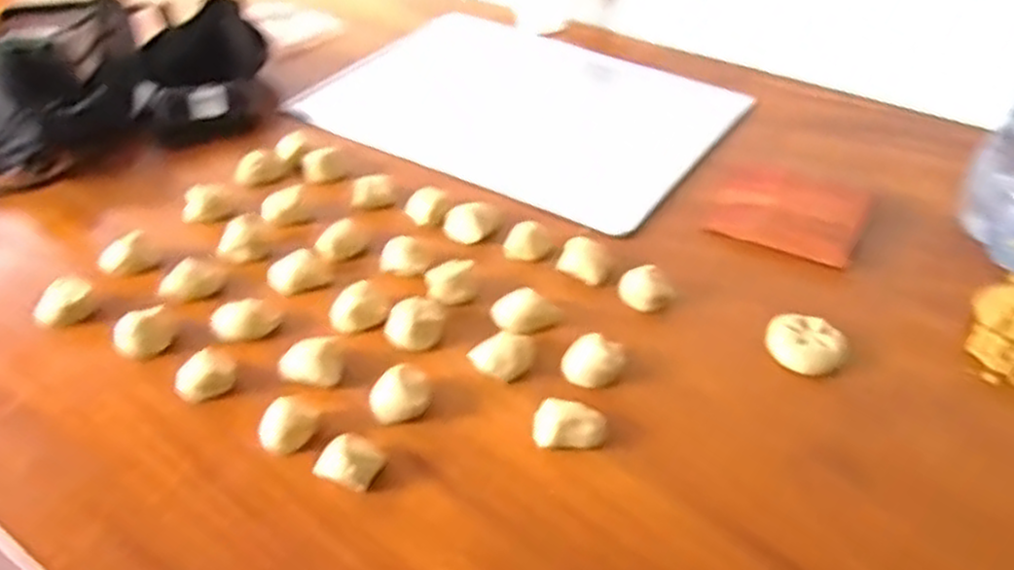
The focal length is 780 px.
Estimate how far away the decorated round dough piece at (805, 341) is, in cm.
60.1
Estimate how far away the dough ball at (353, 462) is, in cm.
51.2
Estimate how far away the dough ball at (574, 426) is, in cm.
54.1
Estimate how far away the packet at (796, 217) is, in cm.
74.0
